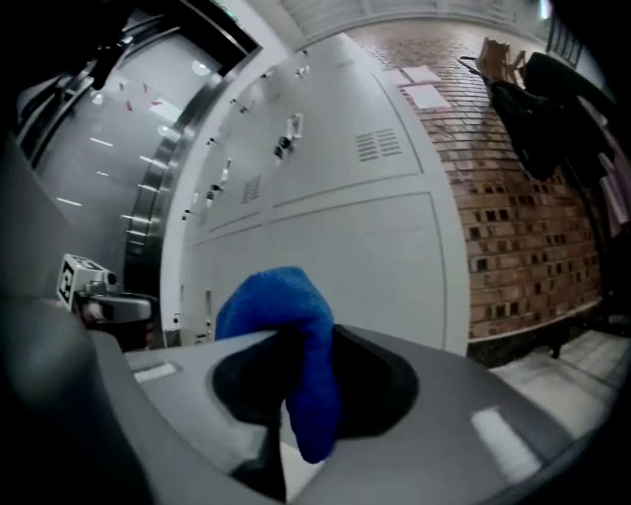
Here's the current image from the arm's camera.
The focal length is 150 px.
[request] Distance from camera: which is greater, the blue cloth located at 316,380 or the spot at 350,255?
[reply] spot at 350,255
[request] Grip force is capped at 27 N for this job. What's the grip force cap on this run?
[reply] 27 N
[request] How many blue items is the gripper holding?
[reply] Just one.
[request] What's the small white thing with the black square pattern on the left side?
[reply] It's a white block-shaped piece with a black-and-white fiducial-style marker on it.
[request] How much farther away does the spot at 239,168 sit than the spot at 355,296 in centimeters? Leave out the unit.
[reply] 21.5
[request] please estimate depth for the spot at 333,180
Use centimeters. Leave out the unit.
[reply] 23.0
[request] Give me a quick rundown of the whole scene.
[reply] It's a wide fisheye view from a gripper holding something soft and blue. Behind it are pale grey metal cabinets with vents and locks, with a brick wall and dark items on the right. A dark, glossy panel with light reflections is on the left.
